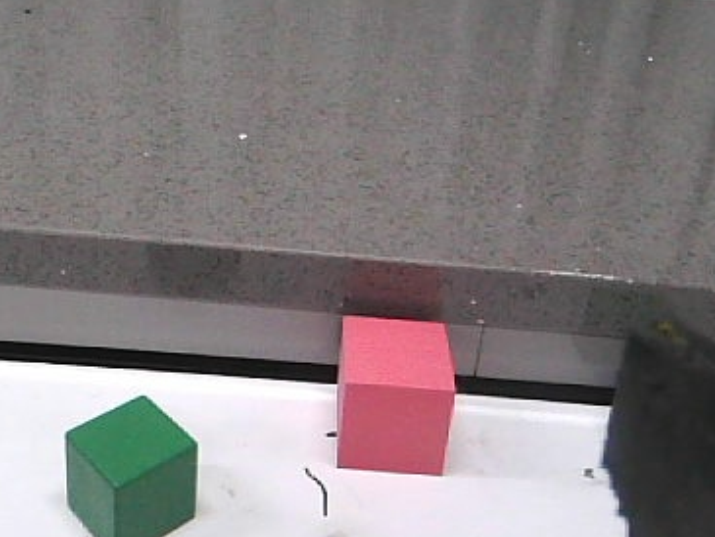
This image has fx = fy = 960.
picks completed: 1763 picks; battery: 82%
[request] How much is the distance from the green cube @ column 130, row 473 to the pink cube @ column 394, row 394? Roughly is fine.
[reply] 143 millimetres
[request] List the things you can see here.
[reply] A green cube, a pink cube, a white surface, a grey slab and part of a dark object.
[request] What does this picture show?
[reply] A pink cube and a green cube sit on a white surface in front of a speckled grey slab, with a dark object at the right edge.
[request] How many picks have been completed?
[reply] 1763 picks have been completed.
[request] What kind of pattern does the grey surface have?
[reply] Fine speckles
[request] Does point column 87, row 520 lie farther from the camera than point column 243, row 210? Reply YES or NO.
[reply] NO
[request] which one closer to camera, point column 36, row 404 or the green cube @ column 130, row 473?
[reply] the green cube @ column 130, row 473
